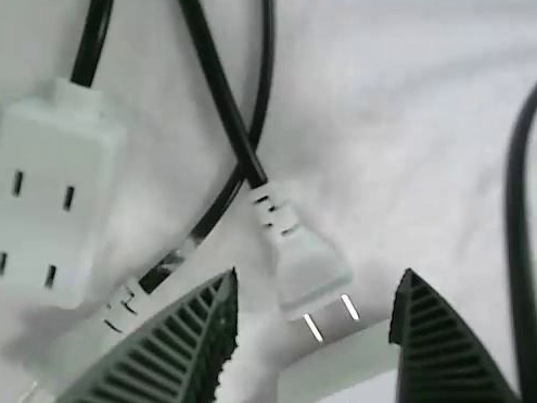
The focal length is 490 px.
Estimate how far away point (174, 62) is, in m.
0.136
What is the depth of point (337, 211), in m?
0.148
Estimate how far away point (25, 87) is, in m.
0.134
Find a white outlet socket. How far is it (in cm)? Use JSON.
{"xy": [43, 199], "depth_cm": 12.6}
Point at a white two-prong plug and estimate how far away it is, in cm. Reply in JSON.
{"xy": [301, 264], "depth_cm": 14.7}
